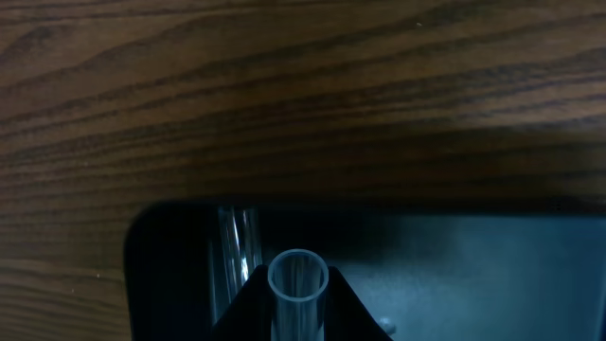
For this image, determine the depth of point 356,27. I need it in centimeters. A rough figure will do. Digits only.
12
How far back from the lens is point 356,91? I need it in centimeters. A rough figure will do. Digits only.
13
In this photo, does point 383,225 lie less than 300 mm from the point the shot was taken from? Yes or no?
yes
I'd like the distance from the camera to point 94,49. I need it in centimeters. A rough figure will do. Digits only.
15
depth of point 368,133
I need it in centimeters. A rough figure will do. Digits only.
13
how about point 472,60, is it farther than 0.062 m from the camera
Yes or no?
yes
